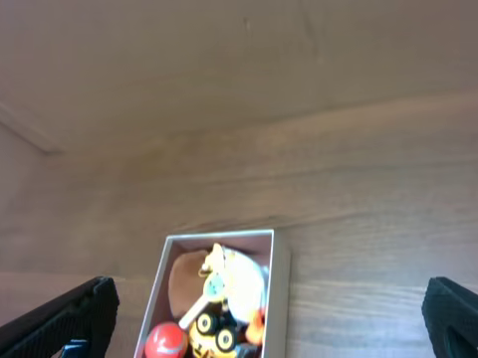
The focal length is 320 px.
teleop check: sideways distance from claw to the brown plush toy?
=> 0.127m left.
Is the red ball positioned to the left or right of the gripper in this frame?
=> Left.
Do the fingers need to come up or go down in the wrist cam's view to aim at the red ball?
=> Down.
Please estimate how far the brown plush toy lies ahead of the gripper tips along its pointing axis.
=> 0.300m.
